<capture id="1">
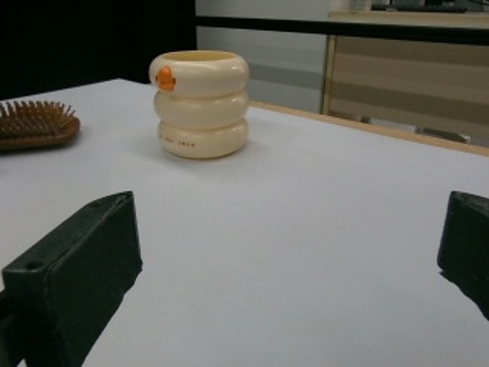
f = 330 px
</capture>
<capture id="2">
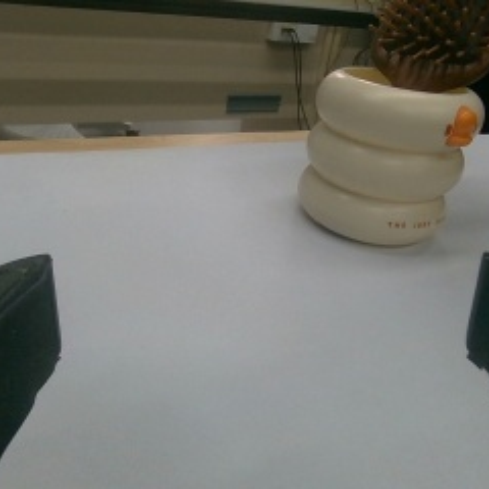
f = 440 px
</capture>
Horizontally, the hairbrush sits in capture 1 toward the left.
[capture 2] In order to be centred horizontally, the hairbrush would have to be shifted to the left.
